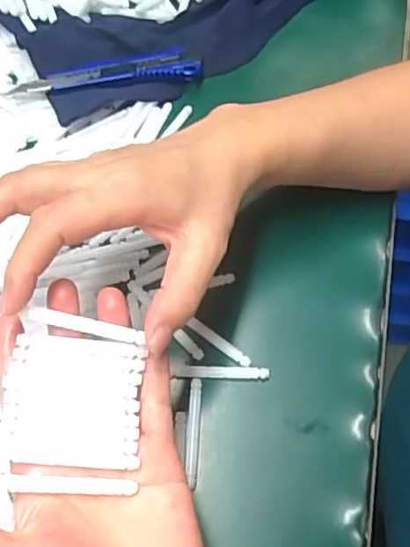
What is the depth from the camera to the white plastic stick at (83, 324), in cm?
26.4
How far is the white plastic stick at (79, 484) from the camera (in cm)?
24.7
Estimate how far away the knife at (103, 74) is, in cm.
43.5
